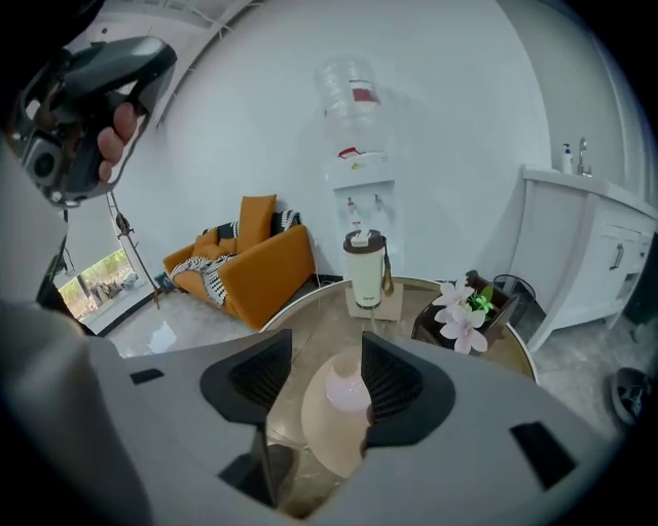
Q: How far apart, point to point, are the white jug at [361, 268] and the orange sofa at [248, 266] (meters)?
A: 0.603
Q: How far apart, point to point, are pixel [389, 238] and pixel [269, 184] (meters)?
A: 0.969
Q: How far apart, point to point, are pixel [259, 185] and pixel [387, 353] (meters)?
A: 1.357
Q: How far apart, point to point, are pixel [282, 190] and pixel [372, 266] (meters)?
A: 1.011
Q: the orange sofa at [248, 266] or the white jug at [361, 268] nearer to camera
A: white jug
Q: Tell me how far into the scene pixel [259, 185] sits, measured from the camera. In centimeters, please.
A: 111.4
